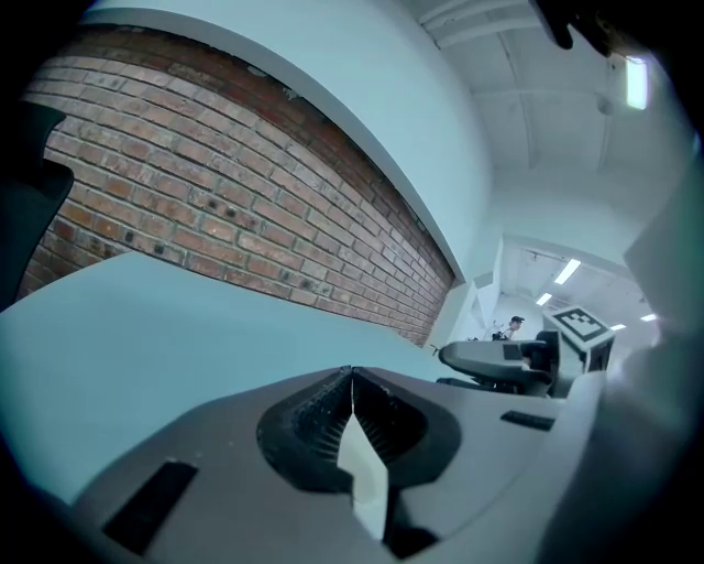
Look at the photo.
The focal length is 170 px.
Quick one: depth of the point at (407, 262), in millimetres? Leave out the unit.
1059

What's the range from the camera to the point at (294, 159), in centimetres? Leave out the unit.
49.6

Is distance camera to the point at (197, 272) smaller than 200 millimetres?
No.

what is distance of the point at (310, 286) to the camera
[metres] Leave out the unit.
0.683

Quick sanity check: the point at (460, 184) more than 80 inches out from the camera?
No.

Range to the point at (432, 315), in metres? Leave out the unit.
1.590

